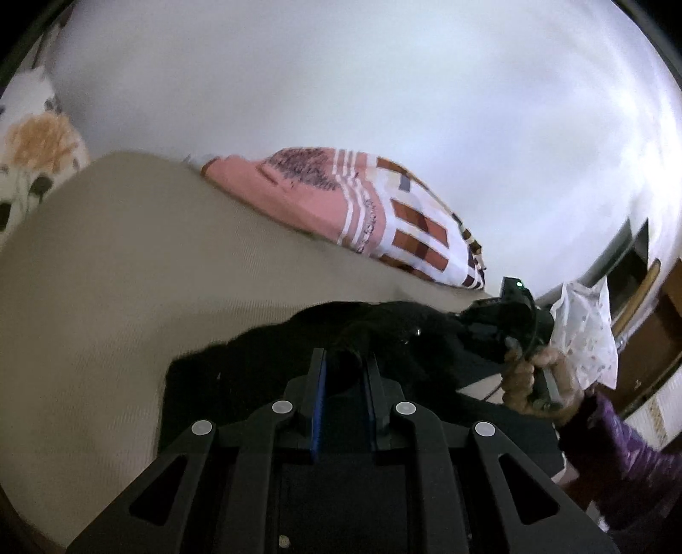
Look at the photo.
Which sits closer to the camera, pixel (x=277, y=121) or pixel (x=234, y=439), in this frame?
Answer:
pixel (x=234, y=439)
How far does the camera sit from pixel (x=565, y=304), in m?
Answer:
Somewhere near 0.933 m.
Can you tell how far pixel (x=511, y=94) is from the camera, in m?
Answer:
Roughly 0.425 m.
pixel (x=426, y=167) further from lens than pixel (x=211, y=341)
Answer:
Yep.
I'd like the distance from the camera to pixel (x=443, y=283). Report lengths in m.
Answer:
Estimated at 0.606 m.
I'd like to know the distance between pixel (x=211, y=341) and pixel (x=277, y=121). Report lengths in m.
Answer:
It comes to 0.473 m.
